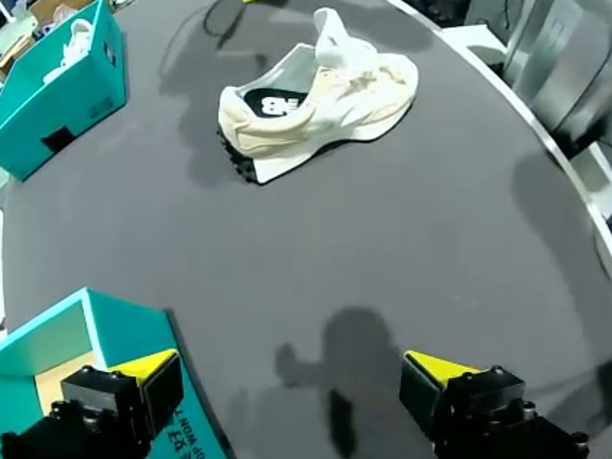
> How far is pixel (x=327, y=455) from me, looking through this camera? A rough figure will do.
Approximately 26 cm.
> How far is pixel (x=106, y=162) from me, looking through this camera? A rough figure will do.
Approximately 42 cm.
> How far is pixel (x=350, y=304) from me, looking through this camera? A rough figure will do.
Approximately 32 cm.
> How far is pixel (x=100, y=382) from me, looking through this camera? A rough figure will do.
Approximately 6 cm.
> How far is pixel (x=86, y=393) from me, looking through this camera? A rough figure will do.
Approximately 6 cm.
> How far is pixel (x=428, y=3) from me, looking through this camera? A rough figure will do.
Approximately 168 cm.
